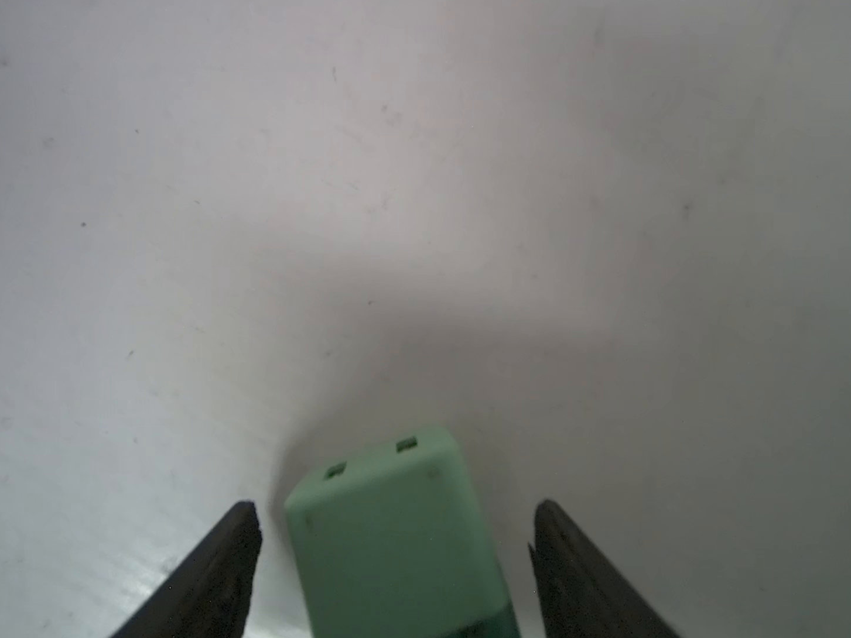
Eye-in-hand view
- How far is the green plug at 388,558 from where the picture was taken? No need to be exact.
- 8 centimeters.
